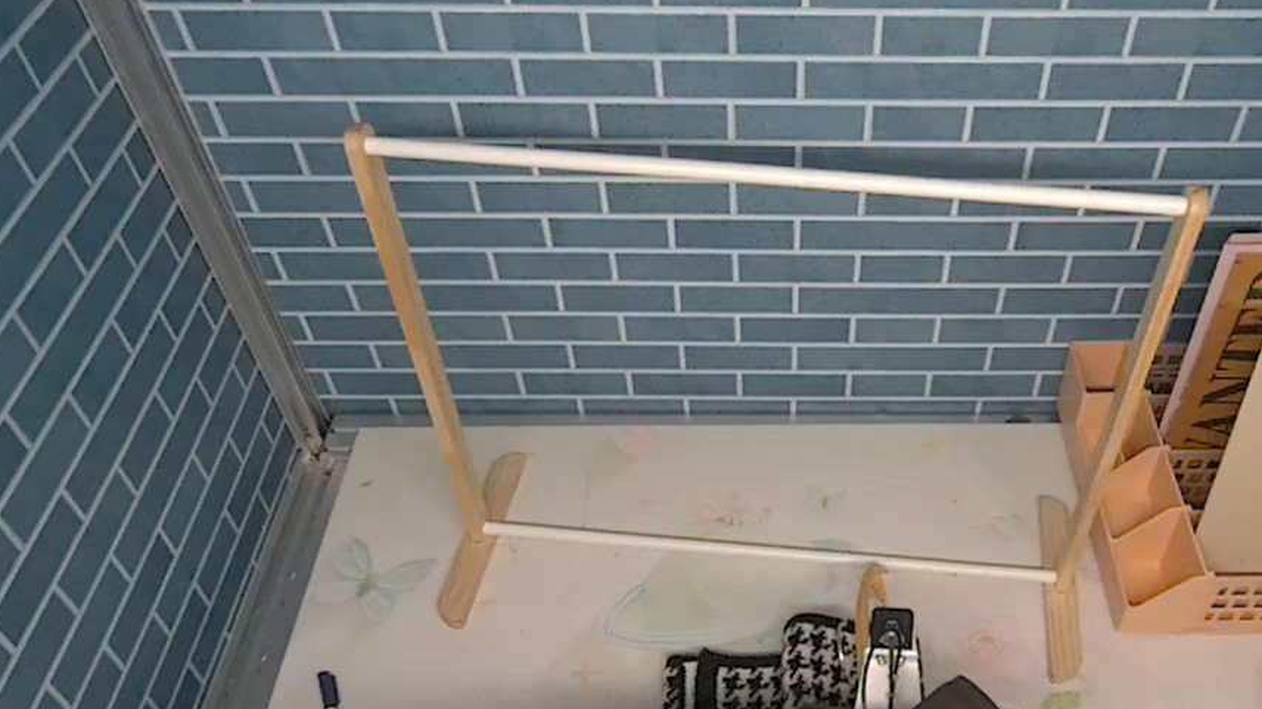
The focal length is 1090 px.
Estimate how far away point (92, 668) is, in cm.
87.9
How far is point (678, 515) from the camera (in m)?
1.16
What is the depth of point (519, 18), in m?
0.92
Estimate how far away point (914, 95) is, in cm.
96.6
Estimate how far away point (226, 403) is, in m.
1.10
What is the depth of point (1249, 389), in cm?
93.1
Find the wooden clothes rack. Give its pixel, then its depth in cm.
(488, 506), 112.0 cm
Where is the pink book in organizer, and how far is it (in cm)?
(1258, 277), 96.9 cm
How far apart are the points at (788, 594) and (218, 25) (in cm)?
71.1
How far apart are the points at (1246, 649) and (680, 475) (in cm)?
60.9
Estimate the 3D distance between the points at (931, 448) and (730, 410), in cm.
23.3
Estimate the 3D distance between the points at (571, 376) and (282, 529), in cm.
35.8
